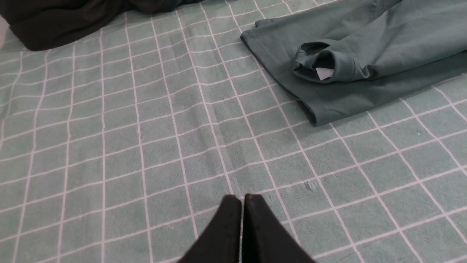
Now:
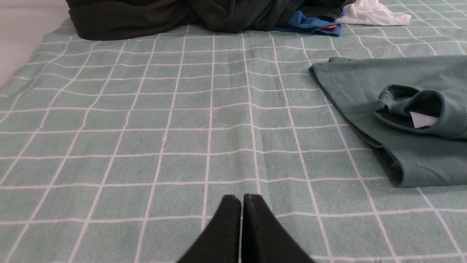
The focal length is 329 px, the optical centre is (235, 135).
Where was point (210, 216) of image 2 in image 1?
[190, 182]
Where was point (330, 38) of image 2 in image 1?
[253, 0]
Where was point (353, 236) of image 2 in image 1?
[289, 170]
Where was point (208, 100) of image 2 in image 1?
[164, 88]
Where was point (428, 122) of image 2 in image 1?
[328, 74]
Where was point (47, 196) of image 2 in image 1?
[66, 200]
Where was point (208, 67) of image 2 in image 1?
[155, 54]
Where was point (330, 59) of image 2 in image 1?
[256, 23]
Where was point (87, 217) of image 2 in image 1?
[102, 207]
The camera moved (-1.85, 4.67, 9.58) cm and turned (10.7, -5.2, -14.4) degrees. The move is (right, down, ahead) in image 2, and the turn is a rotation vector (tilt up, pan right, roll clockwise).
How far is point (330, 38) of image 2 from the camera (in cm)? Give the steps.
Match in image 1: (253, 0)
Lens distortion: small
With the camera's turn undone = (253, 0) rotated by (-10.7, 5.2, 14.4) degrees = (305, 77)
Shift in y = 77 − 38 = 39 px
Pixels from centre = 77 − 135 = -58 px
Depth = (focal length × move down − pixels from centre × move ahead) ÷ shift = (329 × 4.67 − (-58) × 9.58) ÷ 39 = (1536.43 − (-555.64)) ÷ 39 = 2092.07 ÷ 39 = 53.6 cm
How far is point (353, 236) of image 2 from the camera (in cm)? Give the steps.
Match in image 1: (289, 170)
Lens distortion: small
With the camera's turn undone = (289, 170) rotated by (-10.7, 5.2, 14.4) degrees = (304, 252)
Shift in x = 304 − 353 = -49 px
Pixels from centre = 304 − 235 = 69 px
Depth = (focal length × move right − pixels from centre × move ahead) ÷ shift = (329 × (-1.85) − 69 × 9.58) ÷ (-49) = (-608.65 − 661.02) ÷ (-49) = -1269.67 ÷ (-49) = 25.9 cm
